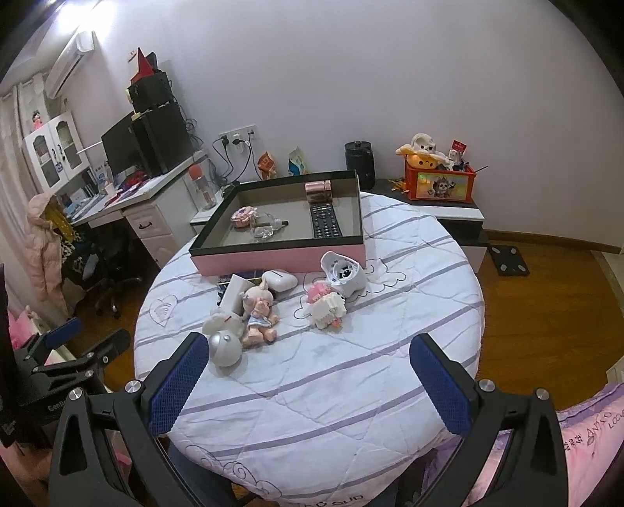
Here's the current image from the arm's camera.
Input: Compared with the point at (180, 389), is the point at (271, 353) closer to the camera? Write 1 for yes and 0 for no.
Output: 0
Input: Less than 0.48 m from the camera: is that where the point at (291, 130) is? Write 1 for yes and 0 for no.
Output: 0
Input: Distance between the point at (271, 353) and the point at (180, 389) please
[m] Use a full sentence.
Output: The real-world distance between the point at (271, 353) and the point at (180, 389) is approximately 0.204 m.
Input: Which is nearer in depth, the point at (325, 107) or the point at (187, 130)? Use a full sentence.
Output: Measured from the camera, the closer of the point at (325, 107) and the point at (187, 130) is the point at (325, 107).
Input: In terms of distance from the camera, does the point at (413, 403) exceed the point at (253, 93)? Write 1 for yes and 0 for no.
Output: 0
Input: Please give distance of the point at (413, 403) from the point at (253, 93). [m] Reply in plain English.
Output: Straight-line distance, the point at (413, 403) to the point at (253, 93): 1.372 m.
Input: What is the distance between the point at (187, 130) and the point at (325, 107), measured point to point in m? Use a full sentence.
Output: From the point at (187, 130) to the point at (325, 107) it is 0.848 m.
